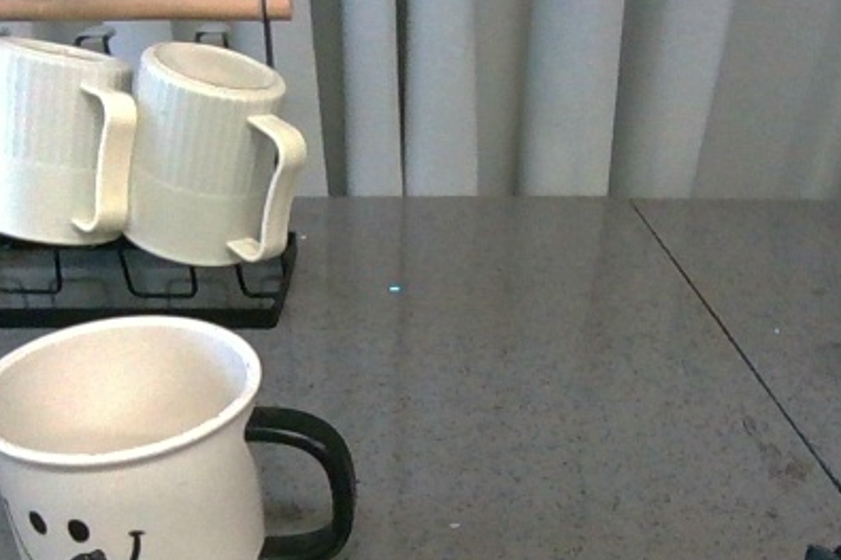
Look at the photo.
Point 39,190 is 0.091 m above the table.
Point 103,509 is 0.065 m above the table.
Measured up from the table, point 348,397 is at 0.000 m.
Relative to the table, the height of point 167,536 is 0.050 m.
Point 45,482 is 0.074 m above the table.
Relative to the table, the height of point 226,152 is 0.112 m.
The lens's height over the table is 0.228 m.
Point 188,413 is 0.049 m above the table.
